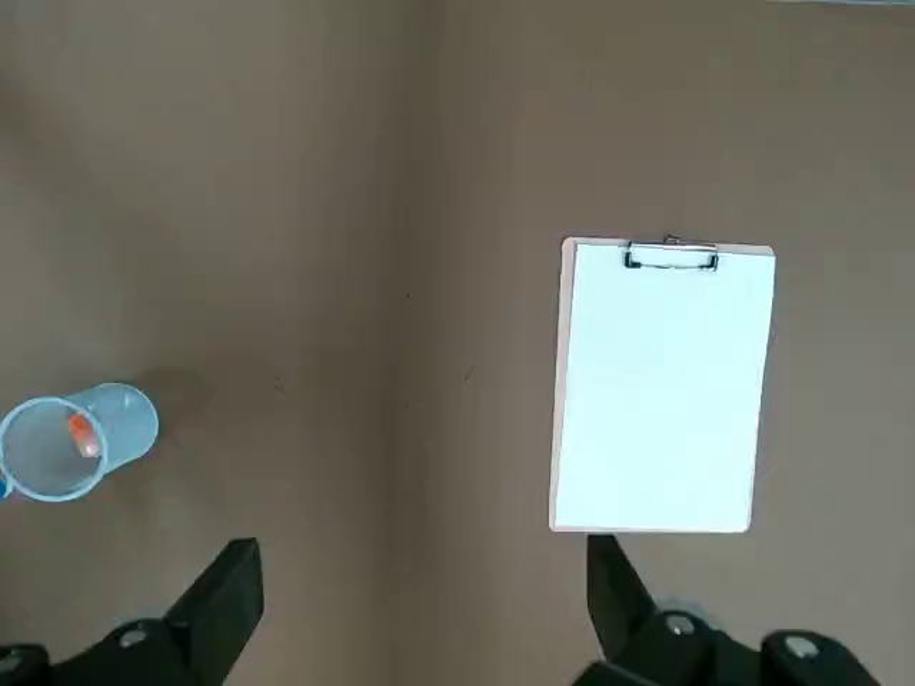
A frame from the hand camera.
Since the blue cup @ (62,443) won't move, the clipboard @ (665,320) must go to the left in the image to meet it.
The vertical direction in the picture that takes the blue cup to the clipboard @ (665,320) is up.
